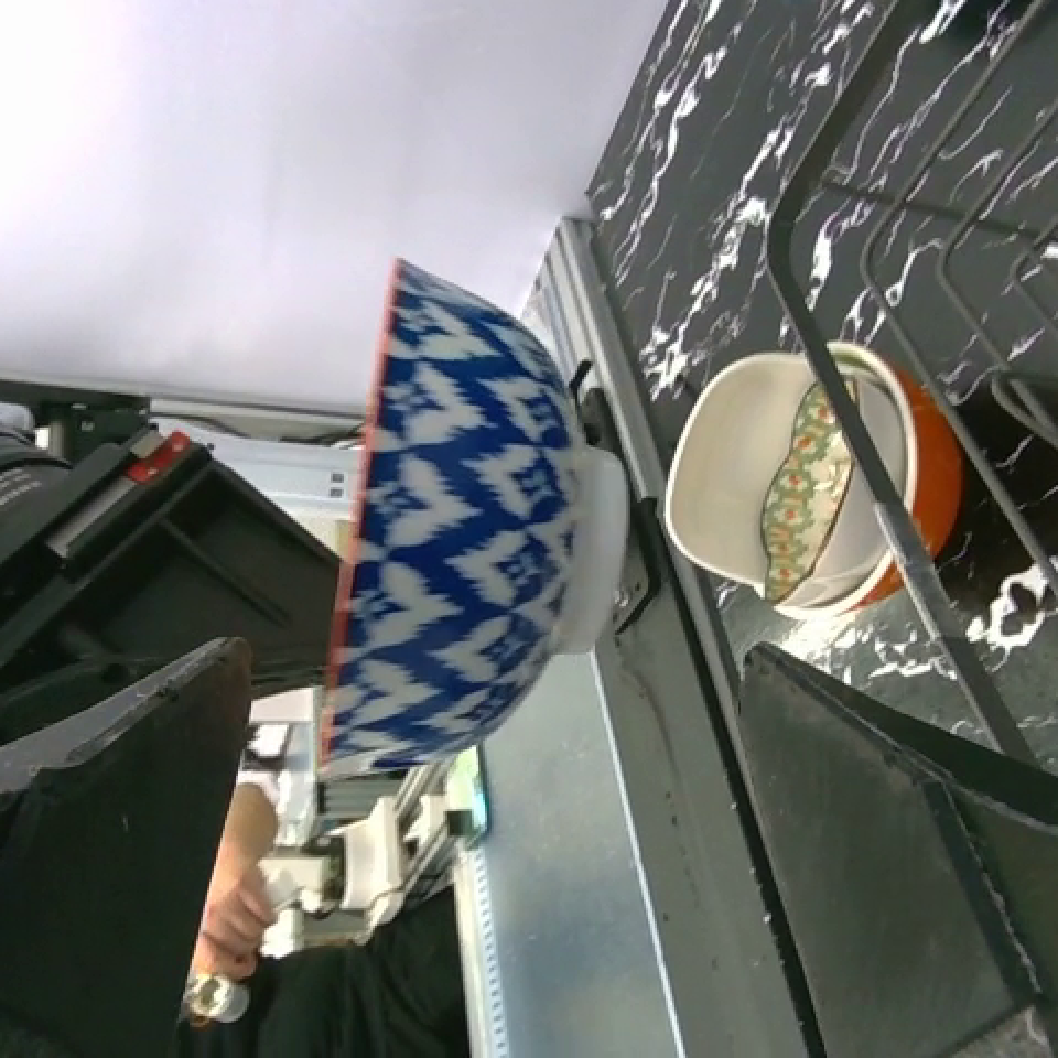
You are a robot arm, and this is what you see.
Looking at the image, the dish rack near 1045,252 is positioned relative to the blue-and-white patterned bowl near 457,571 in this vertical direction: up.
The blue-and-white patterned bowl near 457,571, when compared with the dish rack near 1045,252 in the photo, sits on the left.
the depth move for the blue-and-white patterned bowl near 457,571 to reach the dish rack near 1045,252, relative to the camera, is farther
